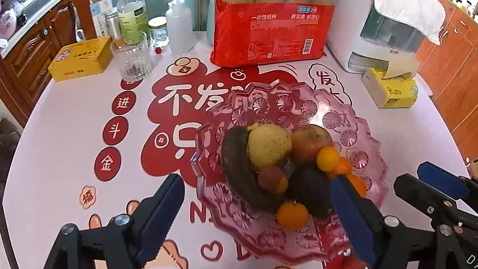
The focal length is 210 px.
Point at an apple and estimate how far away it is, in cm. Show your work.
Pixel: (308, 139)
Edge pixels: (290, 158), (324, 129)
Size in pixels = √((324 - 290)² + (158 - 129)²) = 45 px
Physical size ≈ 6.7 cm
Distance from the camera = focal length × physical size / size in pixels = 210 × 6.7 / 45 = 31.3 cm
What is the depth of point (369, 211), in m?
0.077
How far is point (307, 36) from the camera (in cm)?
45.3
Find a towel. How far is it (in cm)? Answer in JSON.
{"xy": [403, 0], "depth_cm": 32.4}
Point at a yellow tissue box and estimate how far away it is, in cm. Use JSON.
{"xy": [393, 92], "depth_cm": 41.4}
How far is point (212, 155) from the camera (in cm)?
26.8
